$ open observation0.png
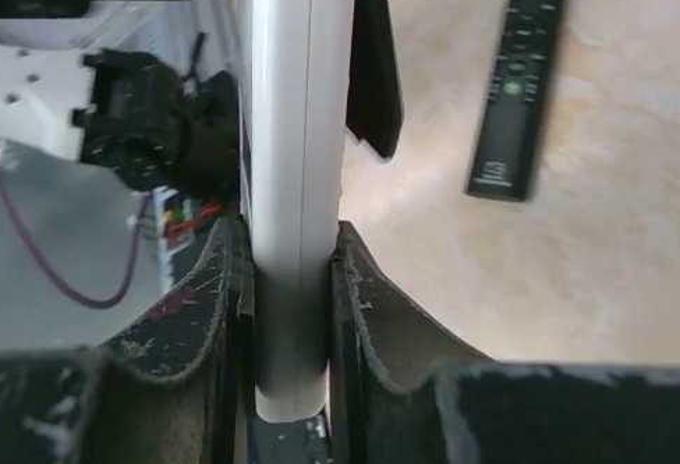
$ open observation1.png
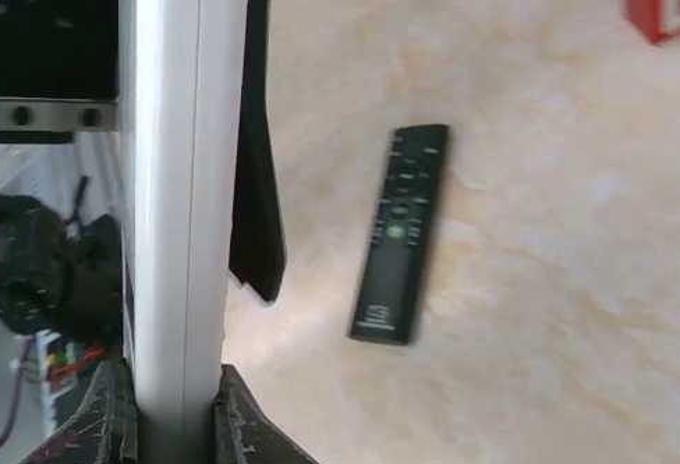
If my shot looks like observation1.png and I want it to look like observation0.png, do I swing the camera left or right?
left
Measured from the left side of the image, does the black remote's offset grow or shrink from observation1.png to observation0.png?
grow
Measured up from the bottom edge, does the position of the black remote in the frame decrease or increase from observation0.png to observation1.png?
decrease
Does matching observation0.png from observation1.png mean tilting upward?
no
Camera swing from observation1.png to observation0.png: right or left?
left
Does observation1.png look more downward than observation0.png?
no
